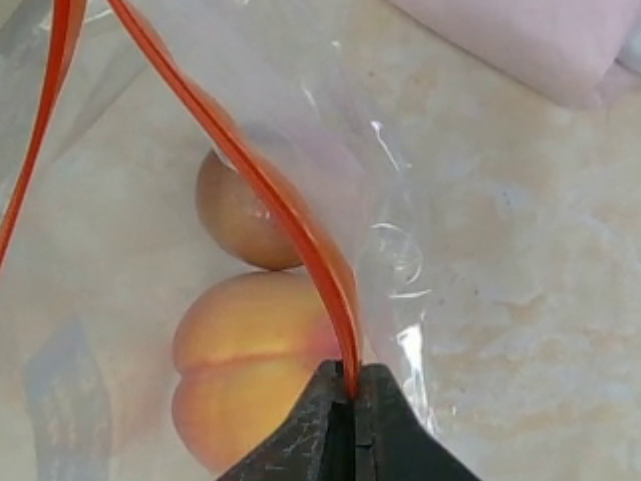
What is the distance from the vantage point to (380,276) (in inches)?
14.92

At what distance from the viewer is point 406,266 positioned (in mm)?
381

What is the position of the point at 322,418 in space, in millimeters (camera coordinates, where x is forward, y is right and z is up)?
(108, 0, -25)

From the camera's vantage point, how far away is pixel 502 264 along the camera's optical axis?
388mm

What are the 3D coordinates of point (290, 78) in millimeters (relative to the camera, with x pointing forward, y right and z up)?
(385, -14, 78)

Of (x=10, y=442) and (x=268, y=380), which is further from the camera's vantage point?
(x=10, y=442)

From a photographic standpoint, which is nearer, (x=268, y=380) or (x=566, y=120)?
(x=268, y=380)

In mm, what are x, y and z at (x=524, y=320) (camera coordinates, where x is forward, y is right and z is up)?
(387, 103, -40)

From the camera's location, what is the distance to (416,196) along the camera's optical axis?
386 mm

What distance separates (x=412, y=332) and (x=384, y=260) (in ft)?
0.123

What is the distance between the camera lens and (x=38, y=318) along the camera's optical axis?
0.367 metres

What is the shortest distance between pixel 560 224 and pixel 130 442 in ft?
0.769

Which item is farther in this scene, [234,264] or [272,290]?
[234,264]

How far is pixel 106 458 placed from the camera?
365 mm

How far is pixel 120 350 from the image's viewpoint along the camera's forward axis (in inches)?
14.52

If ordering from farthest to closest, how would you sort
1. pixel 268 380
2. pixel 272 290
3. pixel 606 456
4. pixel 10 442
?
pixel 606 456 → pixel 10 442 → pixel 272 290 → pixel 268 380

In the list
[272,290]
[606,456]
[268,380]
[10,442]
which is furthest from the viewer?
[606,456]

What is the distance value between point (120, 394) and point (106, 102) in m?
0.136

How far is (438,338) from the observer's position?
38.2 cm

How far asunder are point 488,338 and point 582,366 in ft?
0.169

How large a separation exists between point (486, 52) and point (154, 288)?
0.637 feet

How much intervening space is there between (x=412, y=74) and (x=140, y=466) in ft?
0.751

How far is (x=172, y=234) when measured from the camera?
14.76 inches
